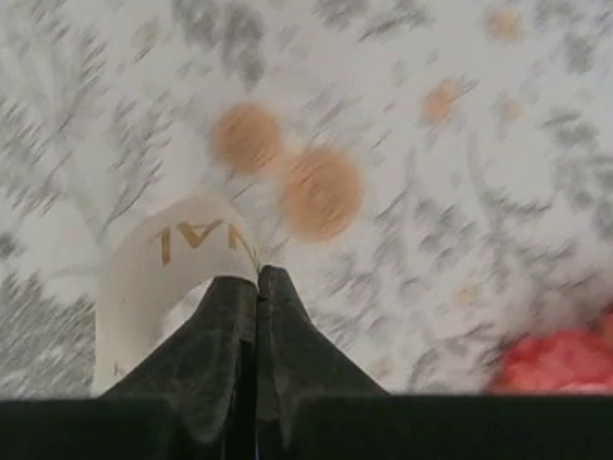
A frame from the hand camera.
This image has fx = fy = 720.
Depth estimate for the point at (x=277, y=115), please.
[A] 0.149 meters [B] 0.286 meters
B
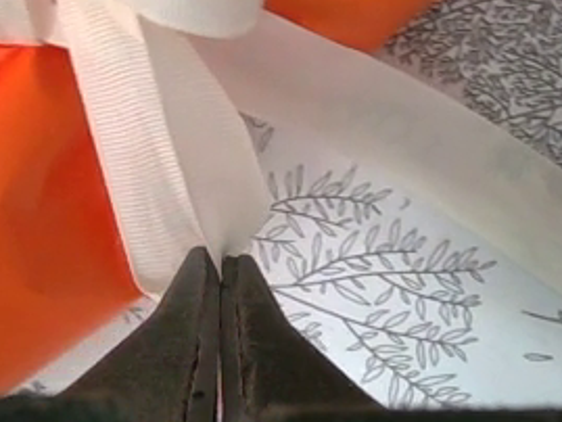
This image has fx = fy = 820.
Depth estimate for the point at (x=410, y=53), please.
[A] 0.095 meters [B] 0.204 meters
B
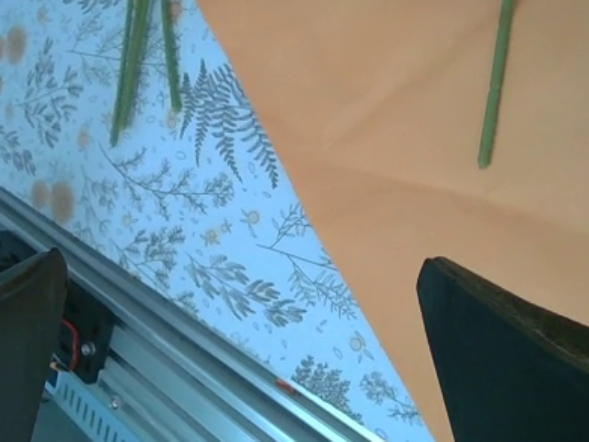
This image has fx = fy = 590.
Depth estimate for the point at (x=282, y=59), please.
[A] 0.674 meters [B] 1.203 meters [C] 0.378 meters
C
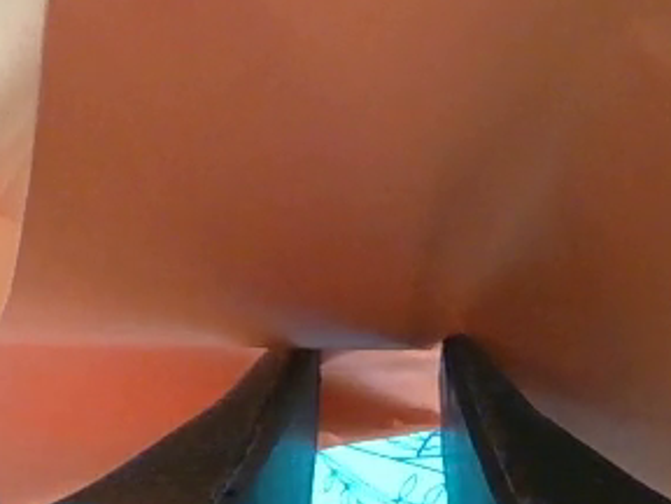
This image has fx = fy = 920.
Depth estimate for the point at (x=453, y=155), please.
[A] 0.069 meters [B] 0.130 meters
B
